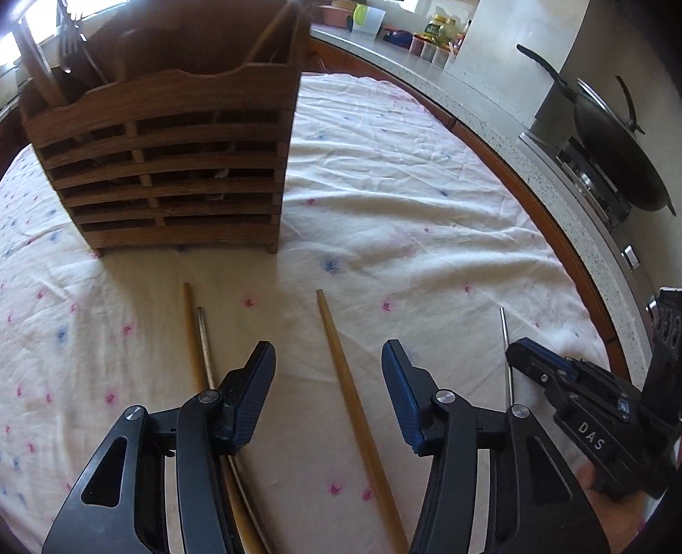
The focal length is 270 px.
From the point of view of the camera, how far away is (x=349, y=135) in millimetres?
279

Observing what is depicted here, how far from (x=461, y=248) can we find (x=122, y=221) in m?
0.259

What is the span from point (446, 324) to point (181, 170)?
0.184 metres

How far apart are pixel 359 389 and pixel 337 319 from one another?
0.141ft

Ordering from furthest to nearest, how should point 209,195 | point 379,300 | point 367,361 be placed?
point 379,300, point 367,361, point 209,195

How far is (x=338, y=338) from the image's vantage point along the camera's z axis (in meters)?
0.149

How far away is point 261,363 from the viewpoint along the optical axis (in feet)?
0.322

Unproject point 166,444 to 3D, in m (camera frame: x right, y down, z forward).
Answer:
(-0.056, 0.055, 0.061)

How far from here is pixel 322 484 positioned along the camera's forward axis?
0.104m

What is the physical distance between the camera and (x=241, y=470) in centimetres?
9.8

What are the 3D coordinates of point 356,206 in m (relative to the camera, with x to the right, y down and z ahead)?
(0.013, -0.057, 0.212)

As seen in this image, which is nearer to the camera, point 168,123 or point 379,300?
point 168,123

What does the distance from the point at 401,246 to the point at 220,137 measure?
5.83 inches

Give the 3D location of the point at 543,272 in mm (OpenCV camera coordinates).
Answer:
(229, -5, 239)

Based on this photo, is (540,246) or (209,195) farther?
(540,246)

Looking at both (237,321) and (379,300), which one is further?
(379,300)

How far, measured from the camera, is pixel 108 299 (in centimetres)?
12.0

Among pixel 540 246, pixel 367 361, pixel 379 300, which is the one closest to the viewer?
pixel 367 361

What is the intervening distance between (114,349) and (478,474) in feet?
0.773

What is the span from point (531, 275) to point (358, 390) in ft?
0.730

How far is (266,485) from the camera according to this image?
0.097m

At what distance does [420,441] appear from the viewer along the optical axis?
0.065 m

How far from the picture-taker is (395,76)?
0.477 meters
